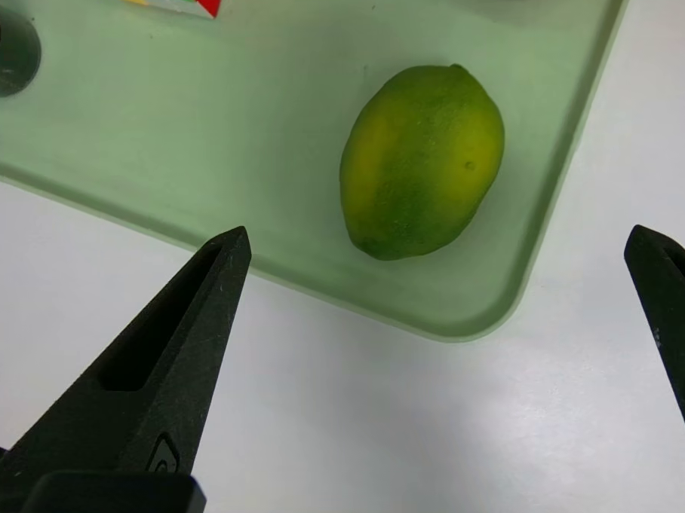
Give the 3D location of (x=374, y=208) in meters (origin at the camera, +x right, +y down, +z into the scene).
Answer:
(0.013, -0.018, 0.188)

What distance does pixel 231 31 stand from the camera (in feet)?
0.847

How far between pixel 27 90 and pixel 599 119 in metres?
0.297

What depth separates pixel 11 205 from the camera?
0.285 meters

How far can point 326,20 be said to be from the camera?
0.814 ft

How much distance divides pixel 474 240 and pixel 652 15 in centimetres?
13.7

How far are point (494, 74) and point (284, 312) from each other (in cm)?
15.7

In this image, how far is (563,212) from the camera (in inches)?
8.95

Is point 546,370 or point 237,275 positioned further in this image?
point 546,370

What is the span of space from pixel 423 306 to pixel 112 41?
21.4 centimetres

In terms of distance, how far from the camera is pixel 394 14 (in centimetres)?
24.1

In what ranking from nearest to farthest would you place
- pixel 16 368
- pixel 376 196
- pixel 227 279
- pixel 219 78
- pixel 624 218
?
1. pixel 227 279
2. pixel 376 196
3. pixel 624 218
4. pixel 219 78
5. pixel 16 368

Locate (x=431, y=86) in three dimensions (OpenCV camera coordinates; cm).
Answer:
(3.4, -6.4, 18.1)

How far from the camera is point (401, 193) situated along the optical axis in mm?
181

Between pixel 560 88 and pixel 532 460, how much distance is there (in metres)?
0.182

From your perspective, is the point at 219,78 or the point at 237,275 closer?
the point at 237,275

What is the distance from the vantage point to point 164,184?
266 mm

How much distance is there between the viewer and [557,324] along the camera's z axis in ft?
0.746

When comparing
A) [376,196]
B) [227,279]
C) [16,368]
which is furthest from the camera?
[16,368]

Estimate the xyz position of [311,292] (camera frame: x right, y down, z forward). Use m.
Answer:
(-0.015, 0.018, 0.245)

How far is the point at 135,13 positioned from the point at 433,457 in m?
0.276

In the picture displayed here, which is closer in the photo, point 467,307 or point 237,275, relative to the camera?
point 237,275

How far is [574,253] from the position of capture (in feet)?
0.741
